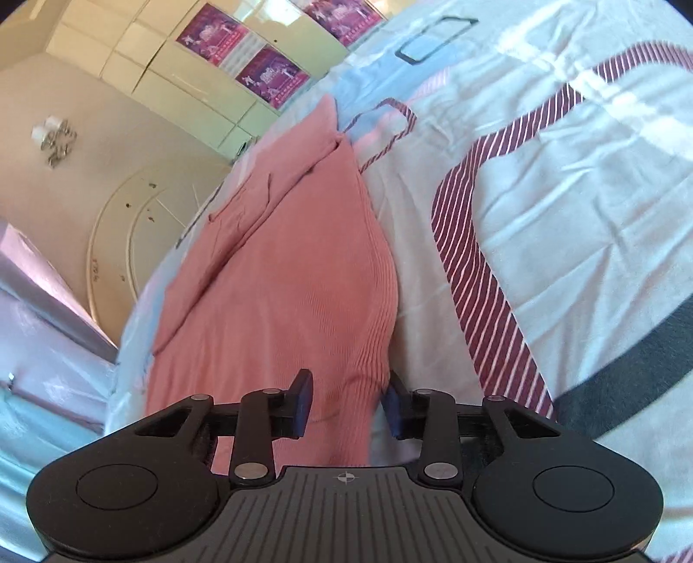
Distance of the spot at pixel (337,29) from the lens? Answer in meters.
Somewhere near 1.804 meters.
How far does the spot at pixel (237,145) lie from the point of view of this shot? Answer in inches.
It's 96.9 inches away.
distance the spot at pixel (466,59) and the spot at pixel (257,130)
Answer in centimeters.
258.7 centimeters
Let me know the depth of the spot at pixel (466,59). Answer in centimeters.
26.9 centimeters from the camera.
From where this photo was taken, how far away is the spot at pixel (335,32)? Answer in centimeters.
Somewhere near 182.2 centimeters.
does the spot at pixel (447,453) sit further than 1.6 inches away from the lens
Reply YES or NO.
YES.
